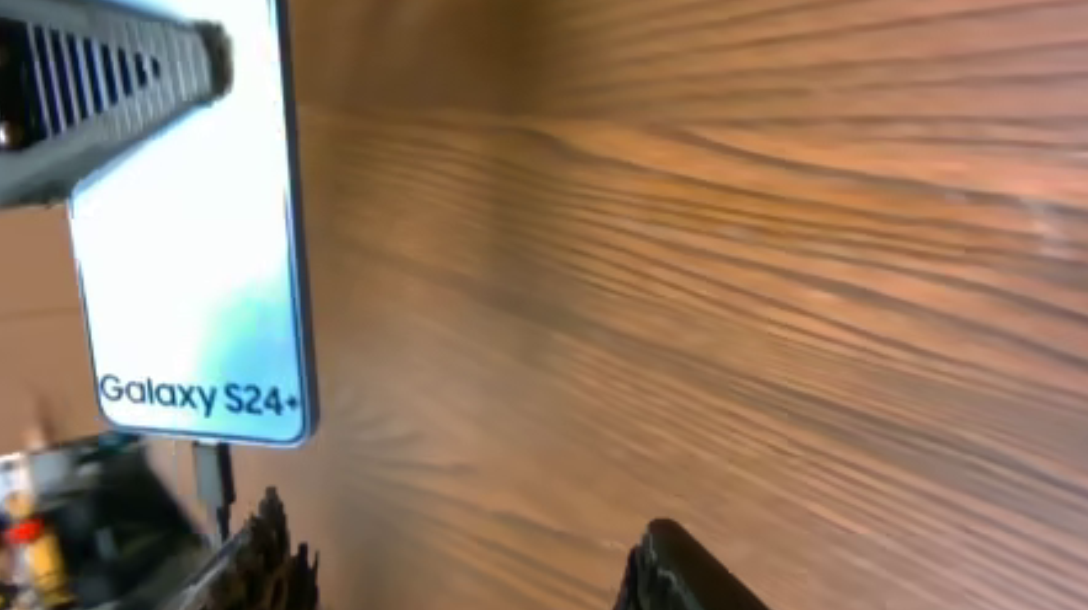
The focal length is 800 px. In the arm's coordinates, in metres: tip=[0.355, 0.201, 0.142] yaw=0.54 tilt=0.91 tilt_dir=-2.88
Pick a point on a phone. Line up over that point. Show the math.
Phone: at (188, 198)
Spot straight below the gripper: (986, 328)
Error right in the image ≈ -0.151 m
Error up in the image ≈ 0.026 m
Image right, in the arm's axes = (cos(yaw), sin(yaw)) = (cos(0.54), sin(0.54)) = (0.858, 0.514)
Image up, in the arm's axes = (-sin(yaw), cos(yaw)) = (-0.514, 0.858)
Move = error right · image right + error up · image up = -0.151 · (0.858, 0.514) + 0.026 · (-0.514, 0.858) = (-0.143, -0.055) m
Target = tip + move = (0.355, 0.201) + (-0.143, -0.055) = (0.212, 0.146) m
Length of the move = √((-0.143)² + (-0.055)²) = 0.153 m
Already lined up (within 0.02 m)? 0.153 ≥ 0.02, so no
